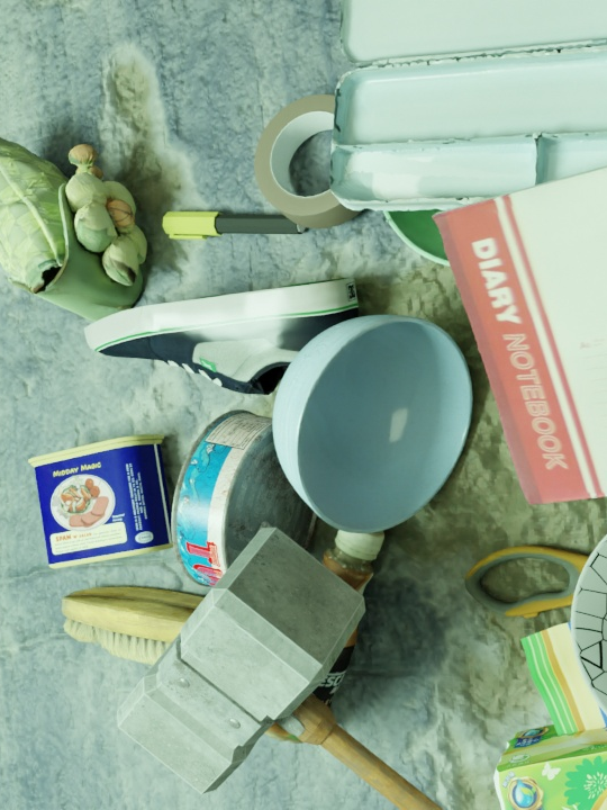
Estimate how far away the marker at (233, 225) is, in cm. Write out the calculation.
Opposite edges: (162, 228), (306, 229)
Physical size parallel to the image plane: about 11.4 cm
Size in the image = sqrt((306 - 162)^2 + (229 - 228)^2) = 144 px
Focal length: about 1030 px
Depth = focal length * physical size / size in the image = 1030 * 11.4 / 144 = 81.5 cm
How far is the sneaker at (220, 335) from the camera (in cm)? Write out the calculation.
Opposite edges: (89, 347), (358, 309)
Physical size parallel to the image plane: about 20.8 cm
Size in the image = sqrt((358 - 89)^2 + (347 - 309)^2) = 272 px
Depth = focal length * physical size / size in the image = 1030 * 20.8 / 272 = 78.8 cm
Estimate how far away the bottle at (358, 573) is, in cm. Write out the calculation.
Opposite edges: (356, 532), (292, 740)
Physical size parallel to the image plane: about 15.9 cm
Size in the image = sqrt((356 - 292)^2 + (740 - 532)^2) = 218 px
Depth = focal length * physical size / size in the image = 1030 * 15.9 / 218 = 75.1 cm
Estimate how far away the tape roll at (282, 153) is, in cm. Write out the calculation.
Opposite edges: (293, 101), (320, 229)
Physical size parallel to the image plane: about 9.7 cm
Size in the image = sqrt((320 - 293)^2 + (229 - 101)^2) = 131 px
Depth = focal length * physical size / size in the image = 1030 * 9.7 / 131 = 76.3 cm
